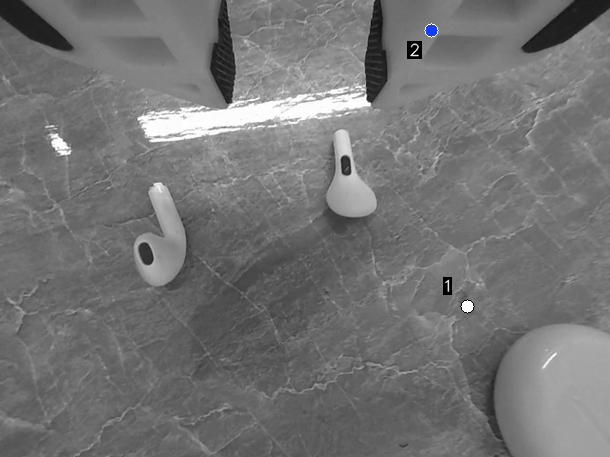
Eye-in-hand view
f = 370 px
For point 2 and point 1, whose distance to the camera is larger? Point 1.
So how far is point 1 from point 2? 9.5 centimetres.
